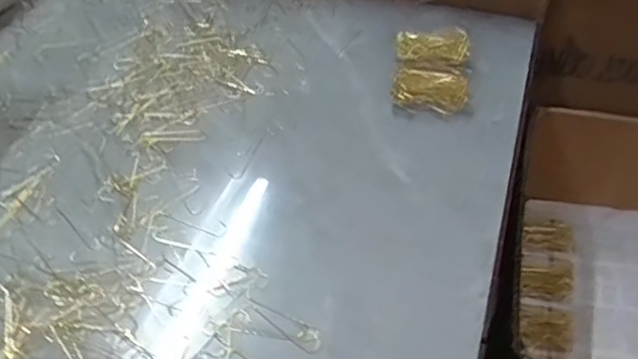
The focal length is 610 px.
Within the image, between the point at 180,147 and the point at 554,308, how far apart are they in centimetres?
46.8

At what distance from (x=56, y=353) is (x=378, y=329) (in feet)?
0.729

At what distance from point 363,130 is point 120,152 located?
0.738ft

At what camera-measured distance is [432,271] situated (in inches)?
18.05

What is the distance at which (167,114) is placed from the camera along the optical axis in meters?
0.602

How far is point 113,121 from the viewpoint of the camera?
0.593m

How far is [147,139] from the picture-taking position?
0.573m

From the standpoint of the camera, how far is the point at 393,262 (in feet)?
1.529

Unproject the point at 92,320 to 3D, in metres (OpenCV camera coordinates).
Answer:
(-0.161, 0.100, 0.433)

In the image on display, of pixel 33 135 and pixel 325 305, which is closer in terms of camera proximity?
pixel 325 305

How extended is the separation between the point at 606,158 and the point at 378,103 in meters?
0.321

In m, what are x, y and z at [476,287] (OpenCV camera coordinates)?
(0.115, 0.079, 0.445)

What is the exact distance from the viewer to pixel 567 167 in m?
0.743

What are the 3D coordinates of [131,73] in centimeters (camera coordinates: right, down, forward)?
(-20.0, -11.3, 65.0)

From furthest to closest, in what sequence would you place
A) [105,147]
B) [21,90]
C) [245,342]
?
[21,90], [105,147], [245,342]

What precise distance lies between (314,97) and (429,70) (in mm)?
119

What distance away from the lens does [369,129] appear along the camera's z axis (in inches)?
22.23

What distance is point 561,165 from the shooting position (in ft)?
2.434

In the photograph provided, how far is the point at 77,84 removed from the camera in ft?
2.083

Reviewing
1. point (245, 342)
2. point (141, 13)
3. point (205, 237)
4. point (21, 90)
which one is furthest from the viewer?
point (141, 13)

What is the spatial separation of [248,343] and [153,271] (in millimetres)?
100

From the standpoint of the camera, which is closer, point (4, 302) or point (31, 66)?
point (4, 302)
